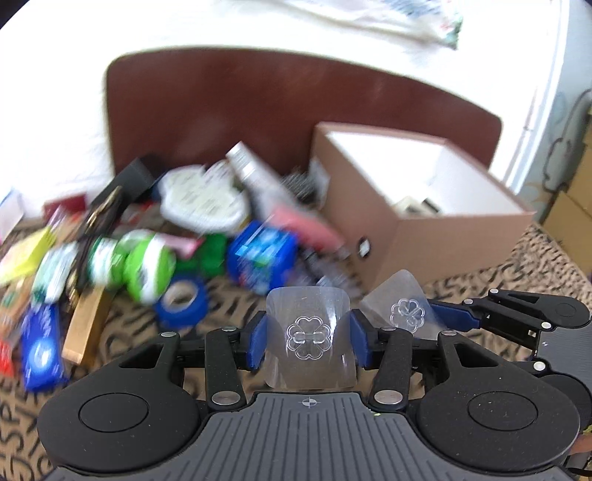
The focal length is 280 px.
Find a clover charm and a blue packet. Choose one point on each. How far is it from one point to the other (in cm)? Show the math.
Clover charm: pixel (309, 337), depth: about 12.8 cm
Blue packet: pixel (263, 255), depth: about 26.9 cm
Gap across the image: about 5.7 cm
Depth gap = 26.9 - 12.8 = 14.1 cm
Total distance = sqrt(gap across the image^2 + depth gap^2) = sqrt(5.7^2 + 14.1^2) = 15.2 cm
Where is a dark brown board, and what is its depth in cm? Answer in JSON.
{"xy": [259, 107], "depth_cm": 39.2}
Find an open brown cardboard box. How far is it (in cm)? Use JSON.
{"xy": [437, 237], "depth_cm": 28.4}
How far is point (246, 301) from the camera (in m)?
0.287
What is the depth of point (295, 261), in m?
0.329
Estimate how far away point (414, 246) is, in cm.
28.3
